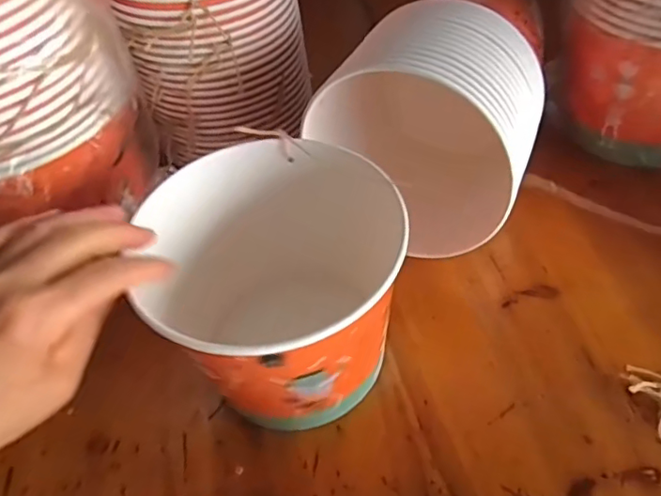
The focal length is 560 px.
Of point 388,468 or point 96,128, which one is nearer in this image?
point 388,468

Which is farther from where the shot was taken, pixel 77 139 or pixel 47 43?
pixel 77 139

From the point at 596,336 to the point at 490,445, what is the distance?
12.0cm

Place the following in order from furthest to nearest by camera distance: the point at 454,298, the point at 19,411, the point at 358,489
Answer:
1. the point at 454,298
2. the point at 358,489
3. the point at 19,411

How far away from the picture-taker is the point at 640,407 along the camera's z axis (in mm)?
365

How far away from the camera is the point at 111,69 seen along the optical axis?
0.406 m

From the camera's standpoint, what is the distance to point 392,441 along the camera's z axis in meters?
0.376

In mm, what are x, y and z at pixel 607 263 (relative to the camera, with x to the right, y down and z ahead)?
(228, 13, 445)

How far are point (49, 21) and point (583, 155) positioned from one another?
46.7 centimetres

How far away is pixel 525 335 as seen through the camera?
412 millimetres

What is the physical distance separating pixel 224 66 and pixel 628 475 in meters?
0.425

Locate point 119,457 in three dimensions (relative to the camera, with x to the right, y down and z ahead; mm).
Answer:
(-141, 141, 389)

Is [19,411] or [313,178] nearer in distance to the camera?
[19,411]

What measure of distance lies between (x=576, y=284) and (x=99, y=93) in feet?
1.269

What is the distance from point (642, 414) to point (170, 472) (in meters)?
0.318

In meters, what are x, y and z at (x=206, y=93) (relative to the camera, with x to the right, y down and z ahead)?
(-0.107, -0.133, 0.493)

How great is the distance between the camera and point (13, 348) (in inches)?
9.97

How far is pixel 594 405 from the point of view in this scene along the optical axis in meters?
0.373

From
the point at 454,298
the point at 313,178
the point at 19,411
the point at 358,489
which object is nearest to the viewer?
the point at 19,411

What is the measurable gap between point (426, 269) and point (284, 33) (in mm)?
251

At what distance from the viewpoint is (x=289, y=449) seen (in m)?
0.382

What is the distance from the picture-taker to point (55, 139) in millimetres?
391

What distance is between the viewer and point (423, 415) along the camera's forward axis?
0.384 metres
